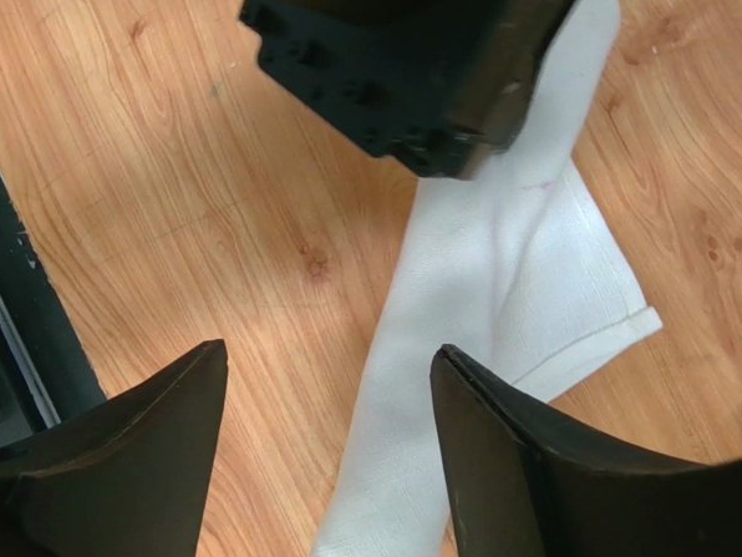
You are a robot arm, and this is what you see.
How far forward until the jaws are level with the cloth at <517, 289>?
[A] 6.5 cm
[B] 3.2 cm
A
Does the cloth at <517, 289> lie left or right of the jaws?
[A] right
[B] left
A
